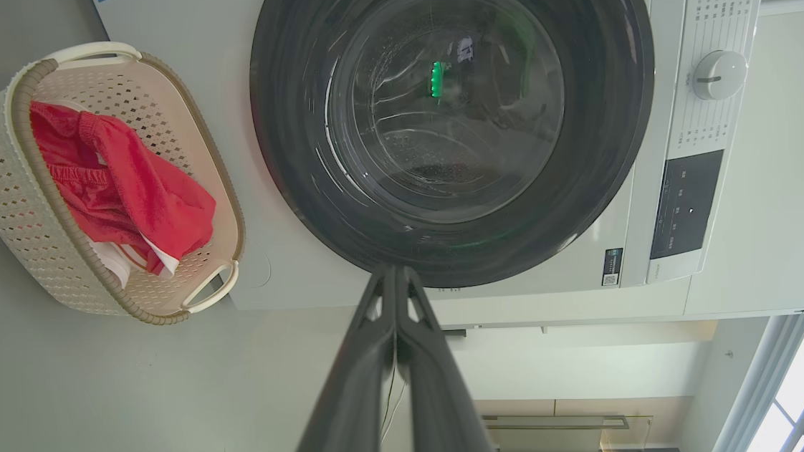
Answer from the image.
(1) If this photo were cropped to just its right half, would most of the dial survive the crop?
Options: yes | no
Solution: yes
(2) If you stood opposite the camera facing the lens, which side is the basket seen at (x=124, y=85) on, right or left?
Options: right | left
Solution: right
(3) If you kept only the pixel columns with index above width / 2, would the dial still be visible?
Options: yes | no
Solution: yes
